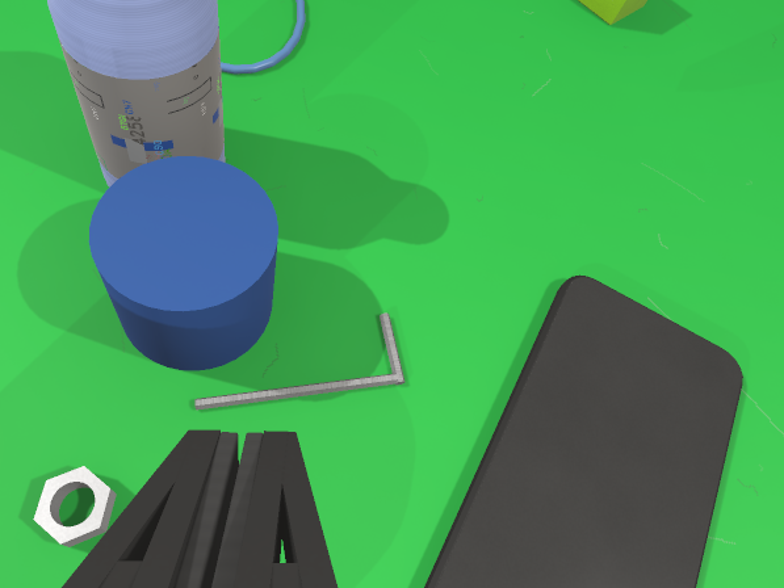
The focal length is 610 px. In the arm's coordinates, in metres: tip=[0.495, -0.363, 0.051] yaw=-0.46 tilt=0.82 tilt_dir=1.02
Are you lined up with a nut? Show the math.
Nut: at (57, 496)
Going straight down, the gripper lands at: (244, 544)
Error right in the picture: about -0.058 m
Error up in the picture: about 0.011 m
Picture right, in the arm's axes = (cos(yaw), sin(yaw)) = (cos(-0.46), sin(-0.46)) = (0.896, -0.444)
Picture up, in the arm's axes = (-sin(yaw), cos(yaw)) = (0.444, 0.896)
Move = error right * picture right + error up * picture up = -0.058 * (0.896, -0.444) + 0.011 * (0.444, 0.896) = (-0.047, 0.036) m
Goal = tip + move = (0.495, -0.363) + (-0.047, 0.036) = (0.448, -0.327) m
Distance to move = sqrt((-0.047)^2 + 0.036^2) = 0.059 m
Lined up (within 0.02 m)? 0.059 >= 0.02, so no
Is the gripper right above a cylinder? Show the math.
Cylinder: at (188, 260)
Going straight down, the gripper lands at: (244, 544)
Error right in the picture: about -0.023 m
Error up in the picture: about 0.073 m
Picture right, in the arm's axes = (cos(yaw), sin(yaw)) = (cos(-0.46), sin(-0.46)) = (0.896, -0.444)
Picture up, in the arm's axes = (-sin(yaw), cos(yaw)) = (0.444, 0.896)
Move = error right * picture right + error up * picture up = -0.023 * (0.896, -0.444) + 0.073 * (0.444, 0.896) = (0.012, 0.076) m
Goal = tip + move = (0.495, -0.363) + (0.012, 0.076) = (0.507, -0.287) m
Distance to move = sqrt(0.012^2 + 0.076^2) = 0.077 m
Lined up (within 0.02 m)? 0.077 >= 0.02, so no
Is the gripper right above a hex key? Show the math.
Hex key: at (318, 387)
Going straight down, the gripper lands at: (244, 544)
Error right in the picture: about 0.022 m
Error up in the picture: about 0.051 m
Picture right, in the arm's axes = (cos(yaw), sin(yaw)) = (cos(-0.46), sin(-0.46)) = (0.896, -0.444)
Picture up, in the arm's axes = (-sin(yaw), cos(yaw)) = (0.444, 0.896)
Move = error right * picture right + error up * picture up = 0.022 * (0.896, -0.444) + 0.051 * (0.444, 0.896) = (0.042, 0.036) m
Goal = tip + move = (0.495, -0.363) + (0.042, 0.036) = (0.537, -0.327) m
Distance to move = sqrt(0.042^2 + 0.036^2) = 0.055 m
Lined up (within 0.02 m)? 0.055 >= 0.02, so no
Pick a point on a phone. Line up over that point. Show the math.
Phone: at (599, 454)
Going straight down, the gripper lands at: (244, 544)
Error right in the picture: about 0.120 m
Error up in the picture: about 0.030 m
Picture right, in the arm's axes = (cos(yaw), sin(yaw)) = (cos(-0.46), sin(-0.46)) = (0.896, -0.444)
Picture up, in the arm's axes = (-sin(yaw), cos(yaw)) = (0.444, 0.896)
Move = error right * picture right + error up * picture up = 0.120 * (0.896, -0.444) + 0.030 * (0.444, 0.896) = (0.121, -0.026) m
Goal = tip + move = (0.495, -0.363) + (0.121, -0.026) = (0.616, -0.389) m
Distance to move = sqrt(0.121^2 + (-0.026)^2) = 0.124 m
Lined up already (within 0.02 m)? 0.124 >= 0.02, so no
